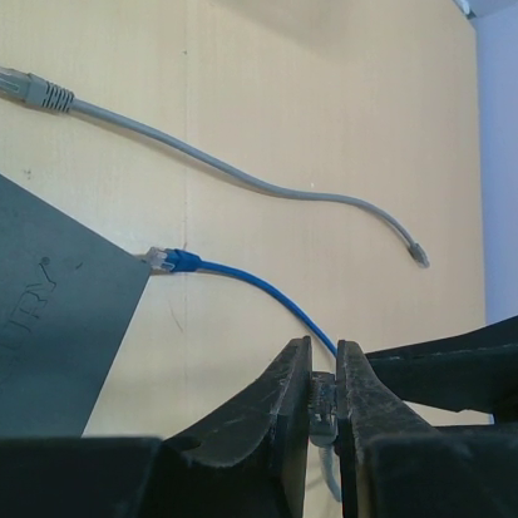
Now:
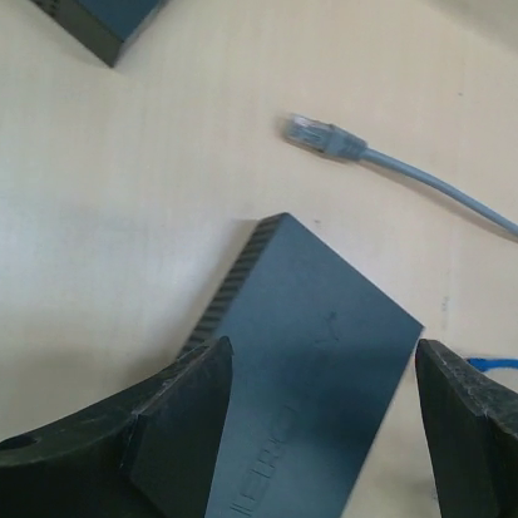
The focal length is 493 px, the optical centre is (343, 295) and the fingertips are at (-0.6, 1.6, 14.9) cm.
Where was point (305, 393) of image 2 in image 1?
[21, 333]
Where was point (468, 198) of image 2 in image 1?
[196, 151]
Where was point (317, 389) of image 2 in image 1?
[36, 328]
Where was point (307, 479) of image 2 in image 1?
[36, 413]
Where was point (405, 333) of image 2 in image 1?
[134, 272]
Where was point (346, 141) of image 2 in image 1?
[50, 91]
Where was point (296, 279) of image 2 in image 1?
out of view
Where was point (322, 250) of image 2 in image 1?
[26, 198]
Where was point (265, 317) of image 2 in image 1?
out of view
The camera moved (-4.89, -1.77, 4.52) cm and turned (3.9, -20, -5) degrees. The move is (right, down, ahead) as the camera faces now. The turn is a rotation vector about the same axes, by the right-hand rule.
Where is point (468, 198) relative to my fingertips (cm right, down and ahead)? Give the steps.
Match in image 1: (196, 151)
Lens distortion: small
Without the rotation = (196, 151) rotated by (-3.9, 20, 5) degrees = (384, 187)
Parallax in x = 384 - 468 = -84 px
Pixels from centre = 384 - 343 = 41 px
Depth = (focal length * move right - pixels from centre * move ahead) / parallax = (493 * (-4.89) - 41 * 4.52) / (-84) = (-2410.77 - 185.32) / (-84) = -2596.09 / (-84) = 30.9 cm
Right of the camera = (x - centre x) * depth / focal length = (468 - 343) * 30.9 / 493 = 7.8 cm
Down from the camera = (y - centre y) * depth / focal length = (198 - 295) * 30.9 / 493 = -6.1 cm
From the fingertips = (right, down, depth) - fingertips = (7.8, -6.1, 30.9) - (-0.6, 1.6, 14.9) = (8.4, -7.7, 16.0) cm
Between the fingers? no
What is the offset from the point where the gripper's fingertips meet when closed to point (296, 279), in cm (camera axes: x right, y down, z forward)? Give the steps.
Match in image 1: out of view, so can't triangulate
Depth by eye ~ 21.5 cm
Right of the camera = (x - centre x) * depth / focal length = (296 - 343) * 21.5 / 493 = -2.0 cm
Down from the camera = (y - centre y) * depth / focal length = (279 - 295) * 21.5 / 493 = -0.7 cm
From the fingertips = (right, down, depth) - fingertips = (-2.0, -0.7, 21.5) - (-0.6, 1.6, 14.9) = (-1.4, -2.3, 6.6) cm
Between the fingers? no
